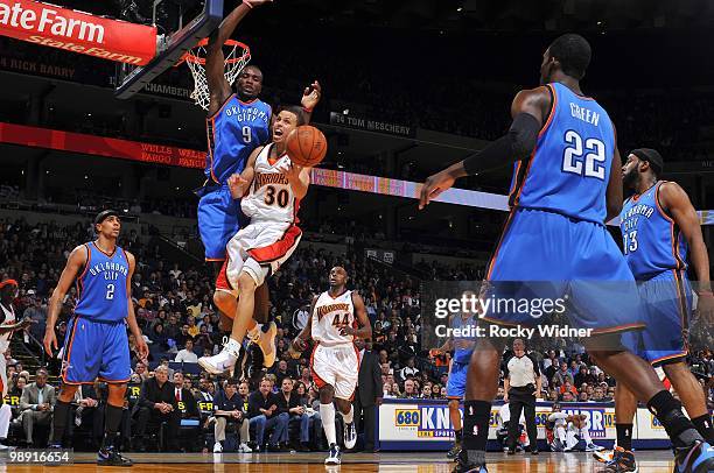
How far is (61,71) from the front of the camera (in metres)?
24.3

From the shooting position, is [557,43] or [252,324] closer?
[557,43]

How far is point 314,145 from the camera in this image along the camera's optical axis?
5395 mm

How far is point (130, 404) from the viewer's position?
11.9 m

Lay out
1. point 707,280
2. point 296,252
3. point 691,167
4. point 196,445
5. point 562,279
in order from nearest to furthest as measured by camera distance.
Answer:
point 562,279 < point 707,280 < point 196,445 < point 296,252 < point 691,167

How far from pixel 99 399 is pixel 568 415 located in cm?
808

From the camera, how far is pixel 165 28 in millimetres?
8922

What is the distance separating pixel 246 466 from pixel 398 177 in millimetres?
22255

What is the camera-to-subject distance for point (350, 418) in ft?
32.5

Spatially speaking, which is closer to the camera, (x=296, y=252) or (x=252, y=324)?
(x=252, y=324)

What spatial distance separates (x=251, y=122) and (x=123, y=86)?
4064mm

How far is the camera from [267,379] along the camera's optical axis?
12.9 m

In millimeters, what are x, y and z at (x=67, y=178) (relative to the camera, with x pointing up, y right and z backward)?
(2084, -10464, -30203)

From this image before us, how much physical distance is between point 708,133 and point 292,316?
863 inches

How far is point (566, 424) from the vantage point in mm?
14719

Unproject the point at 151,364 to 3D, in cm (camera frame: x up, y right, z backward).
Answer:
(-226, -365, -1482)

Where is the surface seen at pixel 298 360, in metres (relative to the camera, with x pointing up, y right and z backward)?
(-2.43, -1.15, -16.38)

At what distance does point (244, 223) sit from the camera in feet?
20.1

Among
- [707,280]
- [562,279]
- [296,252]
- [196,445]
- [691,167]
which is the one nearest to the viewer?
[562,279]

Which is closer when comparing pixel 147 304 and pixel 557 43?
pixel 557 43

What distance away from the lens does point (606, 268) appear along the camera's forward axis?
3803 mm

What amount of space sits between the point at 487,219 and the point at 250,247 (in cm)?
3105

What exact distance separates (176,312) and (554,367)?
8.42m
